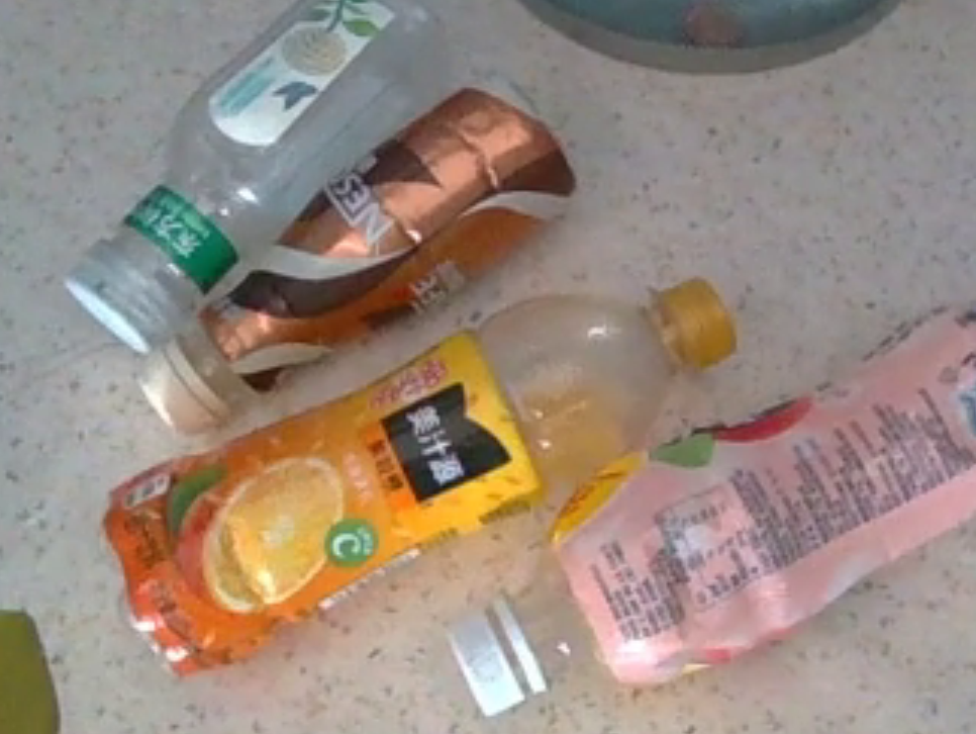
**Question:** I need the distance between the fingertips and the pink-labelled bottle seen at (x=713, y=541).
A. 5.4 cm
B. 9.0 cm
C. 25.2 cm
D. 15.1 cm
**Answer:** C.

